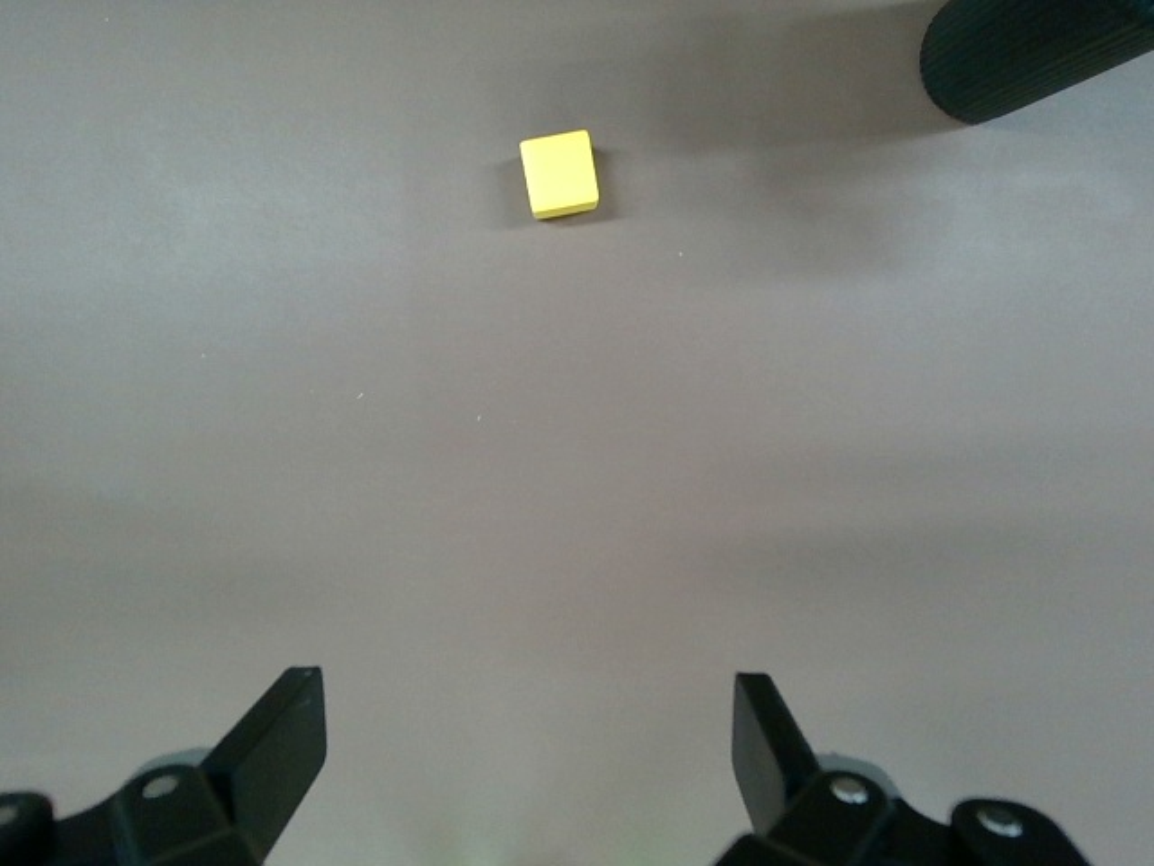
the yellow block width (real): 5cm
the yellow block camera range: 50cm
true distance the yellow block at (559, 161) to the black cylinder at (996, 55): 29cm
